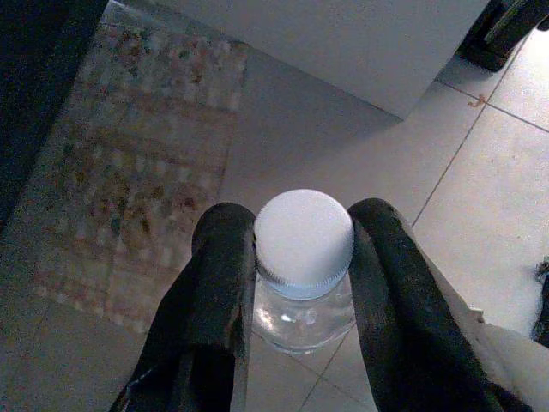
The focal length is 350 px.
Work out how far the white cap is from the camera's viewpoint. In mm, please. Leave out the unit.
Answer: 91
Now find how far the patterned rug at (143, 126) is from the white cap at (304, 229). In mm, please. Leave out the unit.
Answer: 696
